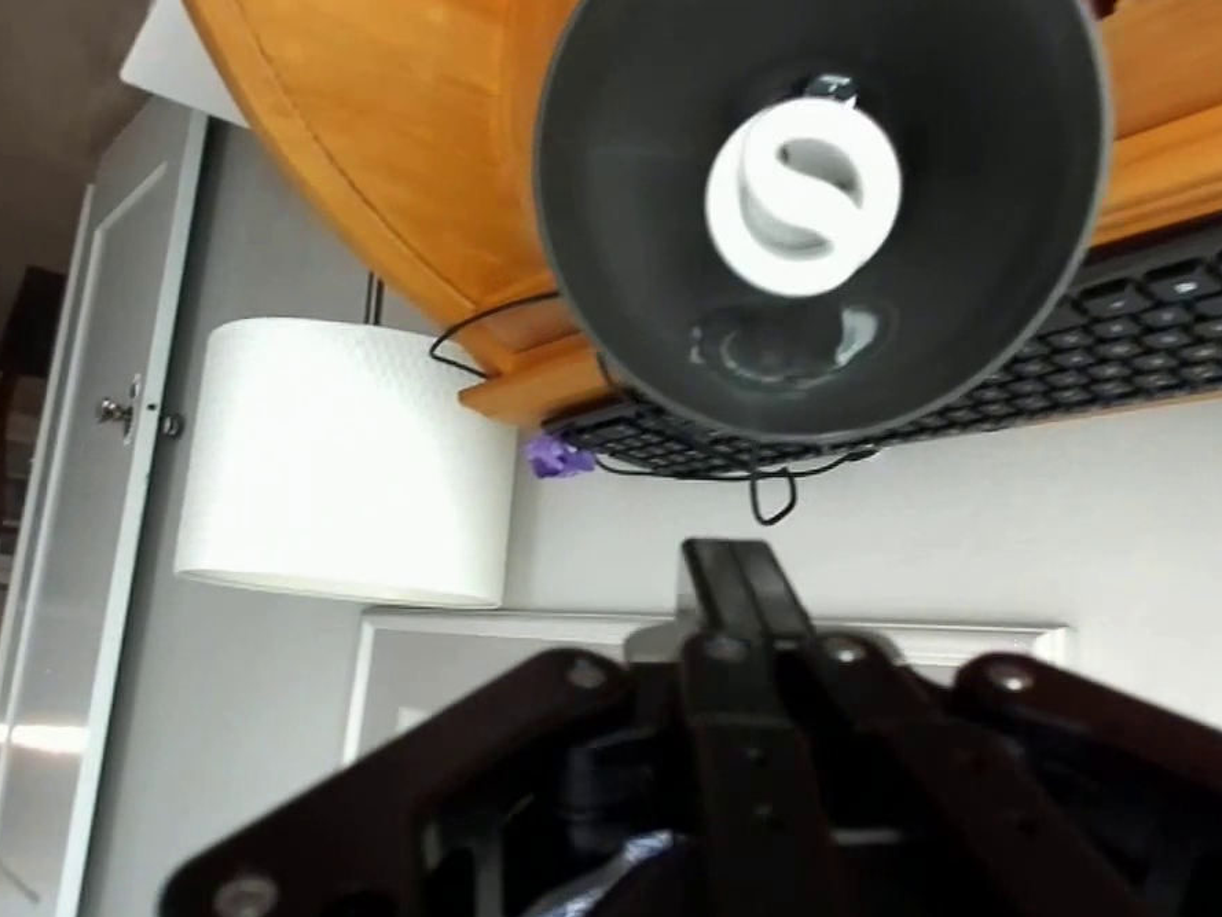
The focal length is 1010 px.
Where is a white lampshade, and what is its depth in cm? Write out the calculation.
Position in the image: (352, 461)
Edges: (193, 439), (514, 481)
Apparent span = sqrt((514 - 193)**2 + (481 - 439)**2) = 324 px
True span ~ 29.9 cm
Distance = focal length * true span / apparent span = 1010 * 29.9 / 324 = 93.2 cm
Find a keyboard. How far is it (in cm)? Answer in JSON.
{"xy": [1178, 323], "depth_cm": 39.1}
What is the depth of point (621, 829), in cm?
12.5
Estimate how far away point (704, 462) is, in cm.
68.4
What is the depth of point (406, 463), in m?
0.892
